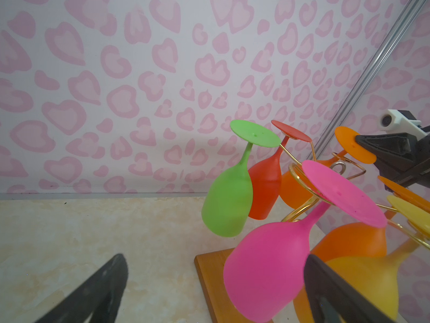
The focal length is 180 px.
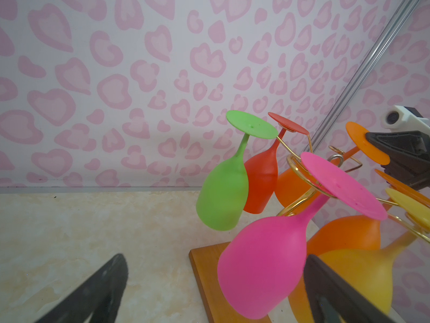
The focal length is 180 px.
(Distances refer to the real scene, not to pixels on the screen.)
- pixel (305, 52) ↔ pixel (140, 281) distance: 28.2 inches
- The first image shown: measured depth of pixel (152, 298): 13.4 inches
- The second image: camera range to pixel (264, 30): 18.8 inches
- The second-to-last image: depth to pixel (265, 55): 20.1 inches
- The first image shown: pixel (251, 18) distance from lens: 17.5 inches
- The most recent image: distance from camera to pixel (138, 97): 16.9 inches
